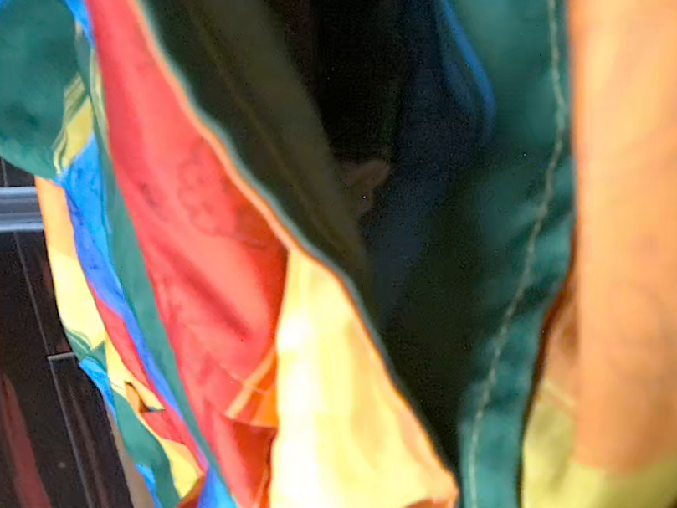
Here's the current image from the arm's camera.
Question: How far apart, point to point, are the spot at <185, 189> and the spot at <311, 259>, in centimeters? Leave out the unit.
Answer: 2.2

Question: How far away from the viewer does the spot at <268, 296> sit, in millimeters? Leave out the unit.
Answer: 101

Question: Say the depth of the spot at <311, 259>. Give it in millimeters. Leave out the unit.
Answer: 89

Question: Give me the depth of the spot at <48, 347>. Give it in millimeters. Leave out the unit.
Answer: 893

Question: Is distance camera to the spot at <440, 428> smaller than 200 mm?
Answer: Yes.

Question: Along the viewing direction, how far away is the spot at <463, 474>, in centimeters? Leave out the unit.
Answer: 8.0

